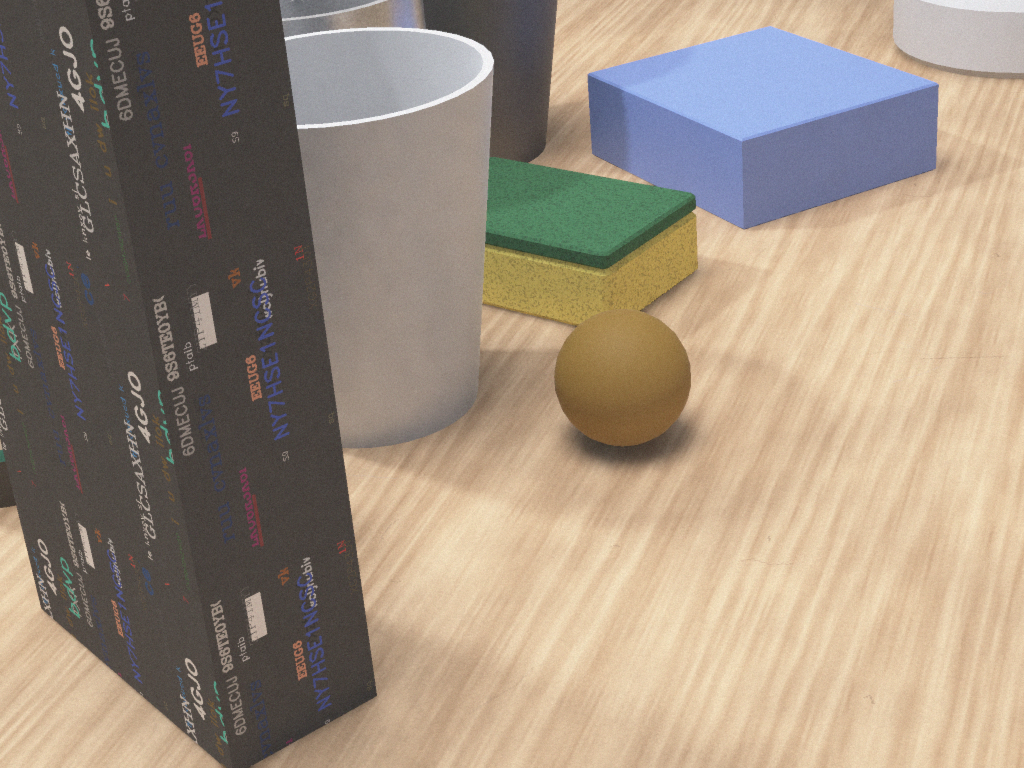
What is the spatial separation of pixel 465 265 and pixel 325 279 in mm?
44

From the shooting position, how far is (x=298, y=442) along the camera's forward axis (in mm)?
384

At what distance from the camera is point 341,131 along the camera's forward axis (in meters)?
0.47

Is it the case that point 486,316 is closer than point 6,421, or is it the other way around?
point 6,421

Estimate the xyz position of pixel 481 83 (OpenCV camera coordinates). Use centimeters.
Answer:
(-0.9, -8.4, 49.7)

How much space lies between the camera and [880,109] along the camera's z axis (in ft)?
2.19

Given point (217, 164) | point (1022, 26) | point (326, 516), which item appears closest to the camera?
point (217, 164)

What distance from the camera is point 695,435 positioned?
525mm

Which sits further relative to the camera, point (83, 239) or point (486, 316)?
point (486, 316)

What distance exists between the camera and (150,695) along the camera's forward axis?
1.400 feet

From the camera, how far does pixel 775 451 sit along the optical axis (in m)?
0.51

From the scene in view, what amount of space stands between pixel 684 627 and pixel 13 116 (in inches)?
7.87

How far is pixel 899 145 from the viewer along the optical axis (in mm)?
680

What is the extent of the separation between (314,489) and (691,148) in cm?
32.1

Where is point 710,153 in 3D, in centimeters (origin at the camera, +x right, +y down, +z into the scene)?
(7.4, -8.6, 66.1)

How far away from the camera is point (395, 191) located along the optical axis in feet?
1.60

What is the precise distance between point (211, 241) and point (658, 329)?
0.18 meters
